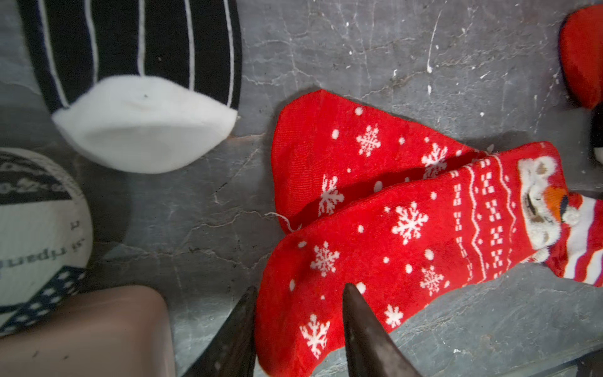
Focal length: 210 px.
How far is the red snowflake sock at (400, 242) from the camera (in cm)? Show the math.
Real span ≈ 7.2 cm
Edge pixels: (376, 193), (430, 301)
Span in the image = √((430 - 376)² + (301 - 193)²) = 121 px
Depth = focal length × real span / span in the image = 210 × 7.2 / 121 = 12.5 cm
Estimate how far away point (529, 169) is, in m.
0.146
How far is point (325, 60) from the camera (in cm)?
12.1
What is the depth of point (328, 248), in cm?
10.8
